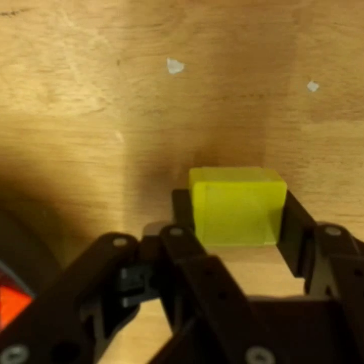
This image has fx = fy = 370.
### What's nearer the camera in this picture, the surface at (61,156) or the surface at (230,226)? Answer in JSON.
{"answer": "surface at (230,226)"}

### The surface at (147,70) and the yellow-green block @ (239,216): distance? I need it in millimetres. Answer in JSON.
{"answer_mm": 76}

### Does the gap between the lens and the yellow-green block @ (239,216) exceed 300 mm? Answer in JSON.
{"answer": false}

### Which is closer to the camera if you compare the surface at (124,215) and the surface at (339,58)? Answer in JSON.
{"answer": "surface at (339,58)"}

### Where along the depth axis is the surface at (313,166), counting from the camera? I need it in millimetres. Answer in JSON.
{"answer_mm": 182}

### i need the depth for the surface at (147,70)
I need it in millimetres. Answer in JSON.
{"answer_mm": 165}

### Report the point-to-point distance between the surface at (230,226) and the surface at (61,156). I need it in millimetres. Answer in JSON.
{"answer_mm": 89}

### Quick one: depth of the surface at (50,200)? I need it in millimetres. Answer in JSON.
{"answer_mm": 187}

